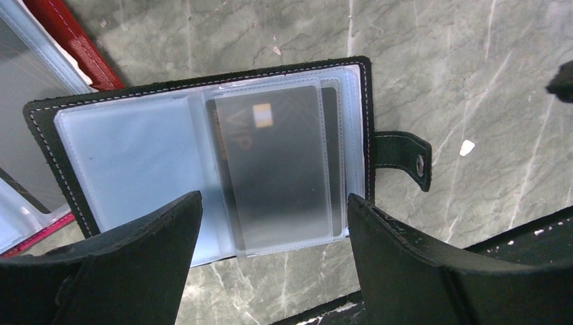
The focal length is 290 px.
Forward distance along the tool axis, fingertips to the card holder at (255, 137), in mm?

20 mm.

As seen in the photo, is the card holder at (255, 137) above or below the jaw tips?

Above.

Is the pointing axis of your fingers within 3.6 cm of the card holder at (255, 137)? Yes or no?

Yes.

